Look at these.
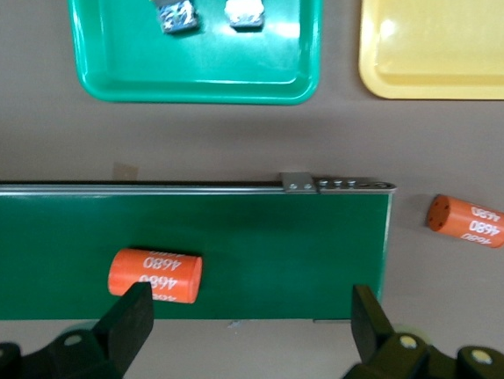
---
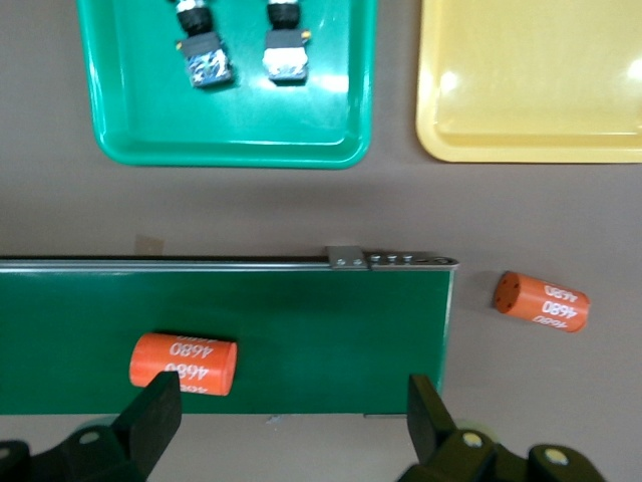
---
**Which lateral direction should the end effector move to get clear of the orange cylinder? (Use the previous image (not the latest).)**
right

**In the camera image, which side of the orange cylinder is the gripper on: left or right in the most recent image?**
right

